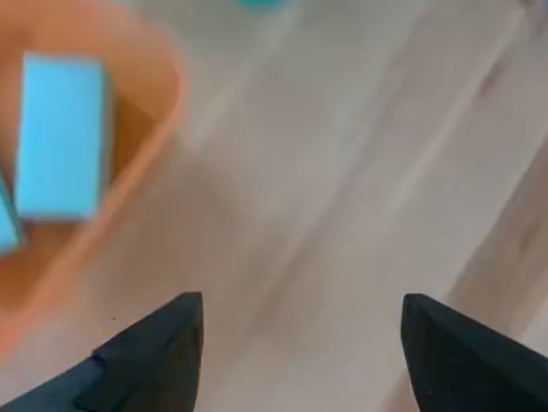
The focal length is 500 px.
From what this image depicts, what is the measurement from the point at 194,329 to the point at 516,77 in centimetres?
23.0

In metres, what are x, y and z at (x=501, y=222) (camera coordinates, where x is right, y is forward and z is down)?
(0.110, 0.242, 0.008)

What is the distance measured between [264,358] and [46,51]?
0.166 meters

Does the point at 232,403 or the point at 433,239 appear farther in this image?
the point at 433,239

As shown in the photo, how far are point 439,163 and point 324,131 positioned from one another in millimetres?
58

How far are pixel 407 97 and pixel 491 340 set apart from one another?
7.12 inches

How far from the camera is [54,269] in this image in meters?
0.209

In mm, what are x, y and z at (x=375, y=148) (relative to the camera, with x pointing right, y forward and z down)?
(48, 238, -27)

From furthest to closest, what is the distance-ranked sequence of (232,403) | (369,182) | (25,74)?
(369,182), (232,403), (25,74)

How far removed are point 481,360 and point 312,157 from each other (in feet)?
0.542

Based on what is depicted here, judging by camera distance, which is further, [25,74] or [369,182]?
[369,182]

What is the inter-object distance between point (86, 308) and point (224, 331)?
0.060 meters

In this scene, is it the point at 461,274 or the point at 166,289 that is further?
the point at 461,274

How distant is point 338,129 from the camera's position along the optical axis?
237 millimetres

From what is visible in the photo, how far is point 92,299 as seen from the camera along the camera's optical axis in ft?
0.691

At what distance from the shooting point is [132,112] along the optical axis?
22.3 centimetres

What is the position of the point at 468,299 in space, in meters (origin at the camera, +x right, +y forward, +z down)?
(0.092, 0.235, 0.044)

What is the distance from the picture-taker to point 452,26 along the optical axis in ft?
0.829

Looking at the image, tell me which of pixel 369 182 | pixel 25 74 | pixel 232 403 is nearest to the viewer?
pixel 25 74

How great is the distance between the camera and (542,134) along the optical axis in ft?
0.826

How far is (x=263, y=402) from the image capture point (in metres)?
0.215

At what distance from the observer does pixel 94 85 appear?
0.190 metres

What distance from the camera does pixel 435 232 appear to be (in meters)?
0.237
